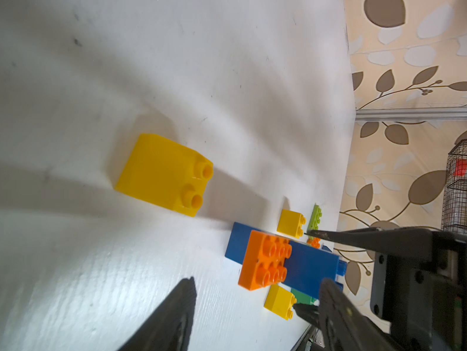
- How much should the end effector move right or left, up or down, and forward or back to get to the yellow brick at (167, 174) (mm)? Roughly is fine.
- Left: 46 millimeters; up: 44 millimeters; forward: 28 millimeters.
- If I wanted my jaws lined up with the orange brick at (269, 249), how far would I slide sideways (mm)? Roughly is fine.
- Right: 7 millimeters.
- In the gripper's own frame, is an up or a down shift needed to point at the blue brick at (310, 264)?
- Down.
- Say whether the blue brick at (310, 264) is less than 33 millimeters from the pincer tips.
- No.
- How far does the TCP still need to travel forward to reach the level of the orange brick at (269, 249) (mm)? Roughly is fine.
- Approx. 31 millimeters.
